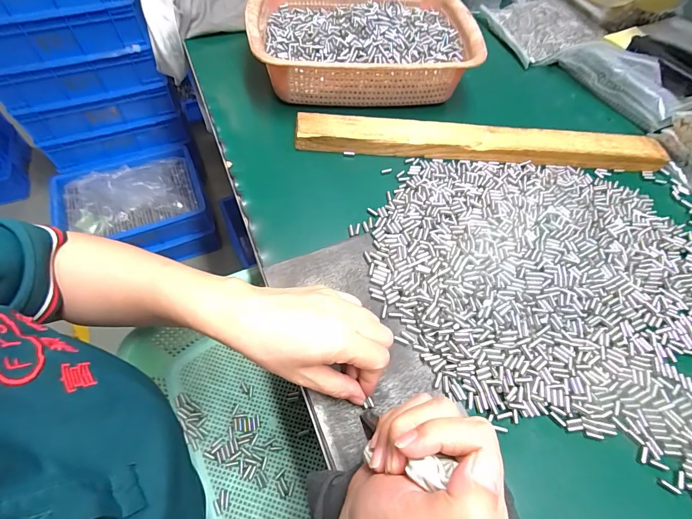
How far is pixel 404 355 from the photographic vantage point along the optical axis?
0.967 ft

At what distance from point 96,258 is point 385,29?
0.41 meters

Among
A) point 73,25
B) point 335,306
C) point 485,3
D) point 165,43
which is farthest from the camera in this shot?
point 73,25

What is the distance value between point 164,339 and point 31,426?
21.9cm

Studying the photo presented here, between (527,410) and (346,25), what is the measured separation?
469mm

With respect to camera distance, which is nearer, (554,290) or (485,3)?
(554,290)

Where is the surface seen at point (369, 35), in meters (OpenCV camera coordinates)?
(0.029, -0.279, 0.438)

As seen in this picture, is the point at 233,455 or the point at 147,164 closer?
the point at 233,455

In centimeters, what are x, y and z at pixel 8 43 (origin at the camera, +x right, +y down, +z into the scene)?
(-71.8, -46.0, 74.8)

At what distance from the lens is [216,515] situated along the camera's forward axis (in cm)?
34.6

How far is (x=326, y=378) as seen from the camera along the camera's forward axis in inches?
9.91

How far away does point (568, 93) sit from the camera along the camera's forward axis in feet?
1.76

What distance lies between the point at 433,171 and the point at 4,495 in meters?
0.41

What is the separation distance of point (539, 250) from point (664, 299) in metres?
0.12

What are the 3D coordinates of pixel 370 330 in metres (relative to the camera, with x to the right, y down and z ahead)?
(0.018, 0.051, 0.253)

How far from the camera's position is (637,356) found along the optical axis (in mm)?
300

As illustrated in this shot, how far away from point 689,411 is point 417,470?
0.872 ft

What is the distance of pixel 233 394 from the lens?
1.336ft

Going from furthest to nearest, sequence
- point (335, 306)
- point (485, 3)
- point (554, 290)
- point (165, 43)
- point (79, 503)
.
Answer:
point (485, 3) > point (165, 43) > point (554, 290) > point (335, 306) > point (79, 503)

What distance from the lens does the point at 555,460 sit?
263mm

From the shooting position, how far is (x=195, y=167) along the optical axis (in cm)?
110.6

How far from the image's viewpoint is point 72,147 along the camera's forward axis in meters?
0.97

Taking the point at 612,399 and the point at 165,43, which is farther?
the point at 165,43
